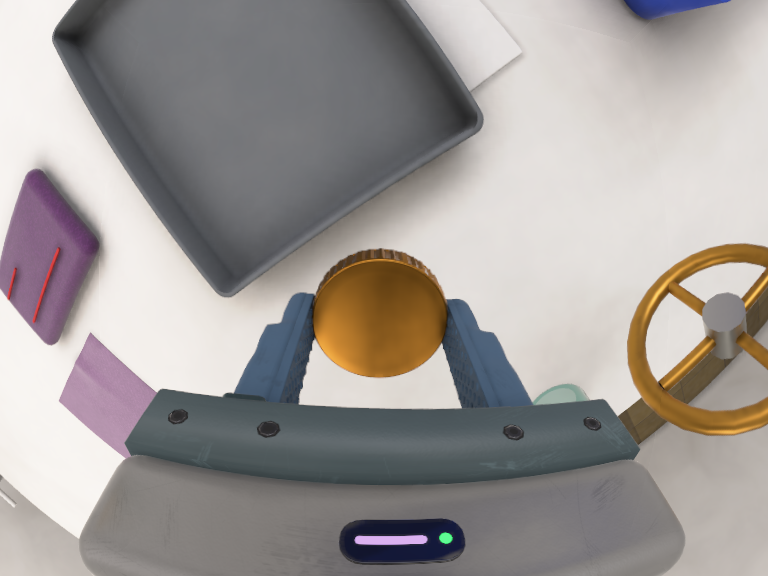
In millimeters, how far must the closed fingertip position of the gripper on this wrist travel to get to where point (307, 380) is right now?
167

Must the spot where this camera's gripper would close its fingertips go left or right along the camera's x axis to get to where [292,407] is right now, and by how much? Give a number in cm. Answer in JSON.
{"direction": "left", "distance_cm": 1.7}

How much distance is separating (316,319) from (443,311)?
5.3cm

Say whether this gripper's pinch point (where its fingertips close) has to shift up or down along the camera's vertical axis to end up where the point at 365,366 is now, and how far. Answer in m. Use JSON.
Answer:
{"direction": "down", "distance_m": 0.022}

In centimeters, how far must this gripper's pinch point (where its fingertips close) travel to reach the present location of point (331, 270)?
3.2

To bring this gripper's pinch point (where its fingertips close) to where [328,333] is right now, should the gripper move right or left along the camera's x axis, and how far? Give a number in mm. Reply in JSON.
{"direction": "left", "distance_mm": 21}

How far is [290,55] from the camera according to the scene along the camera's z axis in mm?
192

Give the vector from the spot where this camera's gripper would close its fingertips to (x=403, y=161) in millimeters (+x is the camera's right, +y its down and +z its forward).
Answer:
(15, -93, 57)

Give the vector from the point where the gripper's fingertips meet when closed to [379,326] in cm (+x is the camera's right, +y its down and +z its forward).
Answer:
(0.0, 0.4, -1.3)

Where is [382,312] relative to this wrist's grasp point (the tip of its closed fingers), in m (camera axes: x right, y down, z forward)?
(0.002, -0.002, -0.016)

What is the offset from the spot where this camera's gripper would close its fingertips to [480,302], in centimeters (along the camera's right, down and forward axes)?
(7.7, -0.1, 11.2)

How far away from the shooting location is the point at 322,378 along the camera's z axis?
0.988ft

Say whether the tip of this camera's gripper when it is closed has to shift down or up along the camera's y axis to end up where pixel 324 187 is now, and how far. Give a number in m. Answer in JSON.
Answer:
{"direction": "up", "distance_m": 0.078}

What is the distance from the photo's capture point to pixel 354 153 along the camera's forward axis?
0.718 ft

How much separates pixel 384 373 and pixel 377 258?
0.178 ft

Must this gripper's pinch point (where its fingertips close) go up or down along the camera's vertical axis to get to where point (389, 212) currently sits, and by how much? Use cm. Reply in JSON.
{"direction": "up", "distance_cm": 6.4}

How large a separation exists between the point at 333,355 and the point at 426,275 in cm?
5.4

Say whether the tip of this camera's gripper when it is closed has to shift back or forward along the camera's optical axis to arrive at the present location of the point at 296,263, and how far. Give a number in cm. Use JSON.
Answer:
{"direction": "forward", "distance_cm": 9.5}

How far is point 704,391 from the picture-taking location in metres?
1.348

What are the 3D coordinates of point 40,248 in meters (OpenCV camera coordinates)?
(-0.302, -0.035, 0.216)
